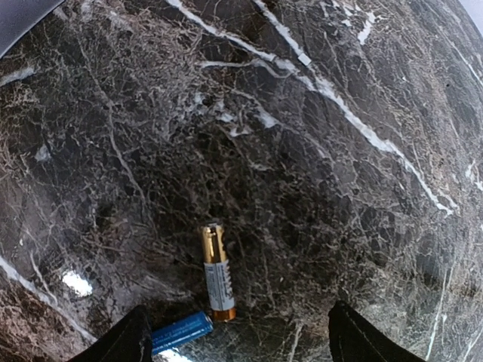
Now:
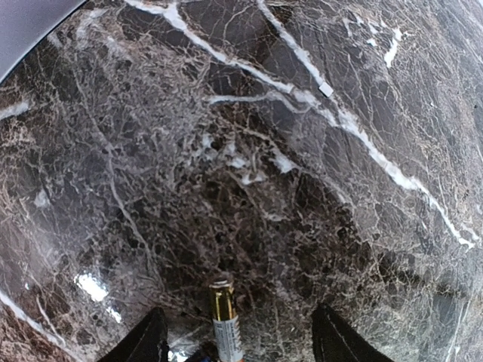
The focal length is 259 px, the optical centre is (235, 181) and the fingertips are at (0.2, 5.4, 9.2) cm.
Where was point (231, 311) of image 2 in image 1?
[222, 253]
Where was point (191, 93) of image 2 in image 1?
[185, 58]
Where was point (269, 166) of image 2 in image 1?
[254, 121]
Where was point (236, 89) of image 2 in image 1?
[225, 56]
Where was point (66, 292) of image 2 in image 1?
[61, 244]
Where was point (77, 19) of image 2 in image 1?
out of view
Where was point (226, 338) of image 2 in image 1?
[217, 282]
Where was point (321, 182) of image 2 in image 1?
[302, 138]
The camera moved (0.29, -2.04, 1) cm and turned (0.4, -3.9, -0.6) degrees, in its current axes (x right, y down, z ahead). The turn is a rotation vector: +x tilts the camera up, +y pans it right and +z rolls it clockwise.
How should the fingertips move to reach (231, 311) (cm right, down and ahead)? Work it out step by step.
In image 1: (222, 253)
Lens distortion: too large to triangulate
Depth ≈ 9.1 cm
Right of the camera ≈ -0.1 cm
Down from the camera ≈ 4.9 cm
Offset = (right, down, depth) - fingertips = (-0.1, 4.9, 9.1) - (0.2, 5.4, 9.2) = (-0.3, -0.5, -0.1) cm
Would closing now pinch that exact spot? yes
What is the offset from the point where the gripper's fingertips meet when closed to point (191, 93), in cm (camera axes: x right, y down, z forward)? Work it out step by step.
In image 1: (185, 58)
Lens distortion: too large to triangulate
Depth ≈ 10.2 cm
Right of the camera ≈ -1.8 cm
Down from the camera ≈ -3.7 cm
Offset = (right, down, depth) - fingertips = (-1.8, -3.7, 10.2) - (0.2, 5.4, 9.2) = (-2.0, -9.1, 1.0) cm
Would closing now pinch that exact spot? no
